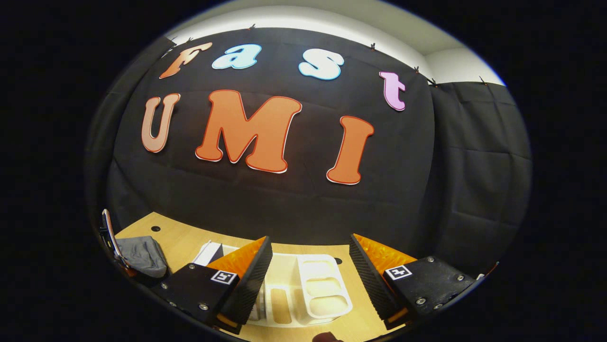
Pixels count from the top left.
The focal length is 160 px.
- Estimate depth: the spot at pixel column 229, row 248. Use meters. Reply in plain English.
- Looks like 0.291 metres.
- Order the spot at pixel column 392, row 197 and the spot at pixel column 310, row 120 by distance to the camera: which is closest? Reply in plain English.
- The spot at pixel column 310, row 120 is nearer the lens.
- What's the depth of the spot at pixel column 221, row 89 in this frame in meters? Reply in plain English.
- Around 0.420 metres.
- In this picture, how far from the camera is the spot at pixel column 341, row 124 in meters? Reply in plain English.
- That's 0.527 metres.
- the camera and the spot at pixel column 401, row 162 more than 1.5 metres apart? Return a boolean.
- false
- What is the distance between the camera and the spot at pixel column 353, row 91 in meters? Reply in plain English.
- It's 0.509 metres away.
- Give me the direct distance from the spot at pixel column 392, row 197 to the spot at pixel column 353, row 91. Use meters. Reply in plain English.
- Somewhere around 0.574 metres.
